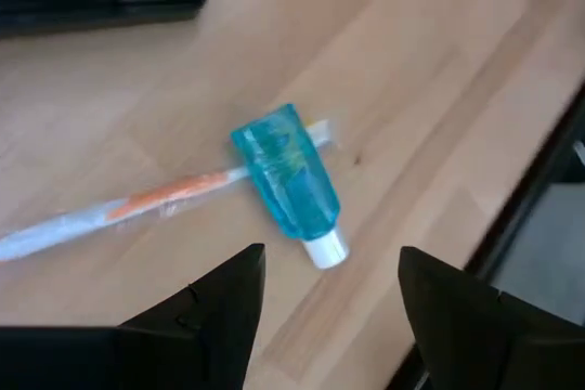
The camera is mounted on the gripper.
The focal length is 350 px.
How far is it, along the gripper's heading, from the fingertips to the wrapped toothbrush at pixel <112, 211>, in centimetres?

6.3 cm

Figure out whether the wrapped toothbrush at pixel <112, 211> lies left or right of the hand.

Left

